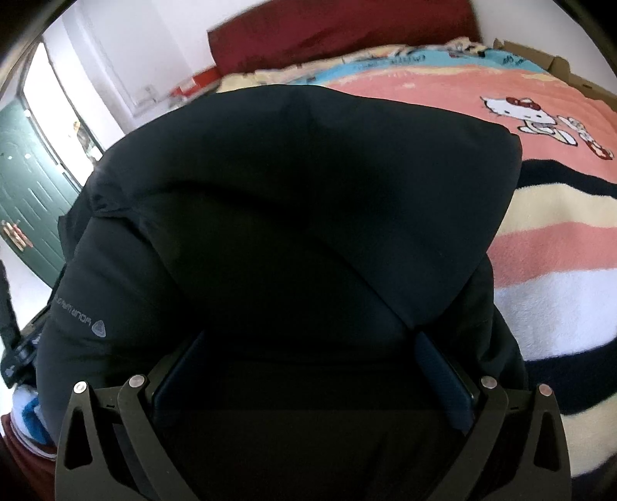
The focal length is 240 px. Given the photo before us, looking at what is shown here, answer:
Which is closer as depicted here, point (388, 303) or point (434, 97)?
point (388, 303)

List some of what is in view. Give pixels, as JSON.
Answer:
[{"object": "striped blanket", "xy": [559, 247]}]

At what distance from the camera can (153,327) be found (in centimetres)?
9.3

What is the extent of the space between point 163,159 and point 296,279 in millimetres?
83

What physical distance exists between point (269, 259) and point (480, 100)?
455 mm

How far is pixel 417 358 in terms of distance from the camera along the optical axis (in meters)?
0.100

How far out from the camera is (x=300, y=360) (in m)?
0.105

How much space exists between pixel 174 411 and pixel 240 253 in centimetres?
6.9

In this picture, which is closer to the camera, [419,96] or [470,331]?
[470,331]

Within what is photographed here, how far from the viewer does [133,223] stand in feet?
0.323

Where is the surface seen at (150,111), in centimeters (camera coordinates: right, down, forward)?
(-89.2, -82.3, 86.4)

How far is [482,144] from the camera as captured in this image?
7.5 cm

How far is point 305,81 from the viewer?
0.651 m

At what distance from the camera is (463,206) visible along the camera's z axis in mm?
83

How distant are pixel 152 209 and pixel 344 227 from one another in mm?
91

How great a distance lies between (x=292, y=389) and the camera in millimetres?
94

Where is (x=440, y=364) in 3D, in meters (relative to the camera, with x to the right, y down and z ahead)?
(0.051, 0.041, 0.080)

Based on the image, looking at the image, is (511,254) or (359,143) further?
(511,254)
